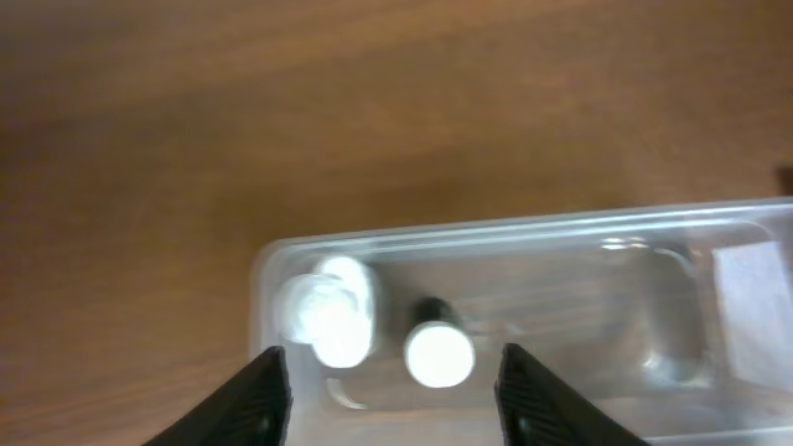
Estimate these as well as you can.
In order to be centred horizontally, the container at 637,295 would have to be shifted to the left.
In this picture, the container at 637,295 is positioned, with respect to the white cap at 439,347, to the right.
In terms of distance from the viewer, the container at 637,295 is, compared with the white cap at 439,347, farther.
